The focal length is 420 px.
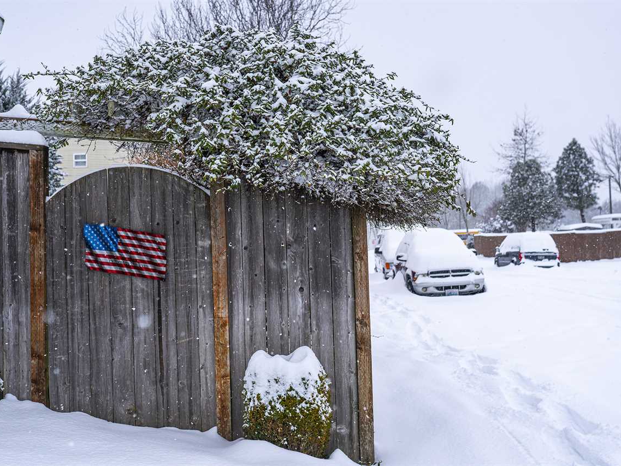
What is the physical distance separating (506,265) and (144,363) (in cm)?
1807

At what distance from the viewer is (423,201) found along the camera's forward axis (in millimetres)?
3614

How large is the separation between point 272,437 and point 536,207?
1385 inches

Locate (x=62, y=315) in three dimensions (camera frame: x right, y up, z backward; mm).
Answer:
(-2023, -673, -3401)

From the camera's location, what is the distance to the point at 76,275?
135 inches

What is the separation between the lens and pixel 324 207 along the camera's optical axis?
3678 millimetres

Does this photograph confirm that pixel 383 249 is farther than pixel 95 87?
Yes

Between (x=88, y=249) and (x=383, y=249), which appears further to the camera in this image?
(x=383, y=249)

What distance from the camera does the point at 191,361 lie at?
348 centimetres

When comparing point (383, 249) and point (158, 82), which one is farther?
point (383, 249)

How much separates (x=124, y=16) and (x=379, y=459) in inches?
466

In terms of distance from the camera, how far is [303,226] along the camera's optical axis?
364cm

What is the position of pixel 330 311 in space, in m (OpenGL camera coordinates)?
(0.17, -0.68, -3.64)

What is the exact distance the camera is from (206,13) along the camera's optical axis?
34.9 ft

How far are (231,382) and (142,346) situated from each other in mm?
801

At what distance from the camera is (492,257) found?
2976 cm

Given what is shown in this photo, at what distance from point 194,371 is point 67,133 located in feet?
7.94

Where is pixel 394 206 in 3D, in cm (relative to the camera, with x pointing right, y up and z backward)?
(72, 23, -358)

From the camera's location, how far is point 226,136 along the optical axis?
10.0 ft

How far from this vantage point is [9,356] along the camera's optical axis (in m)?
3.31

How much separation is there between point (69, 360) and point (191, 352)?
983 millimetres
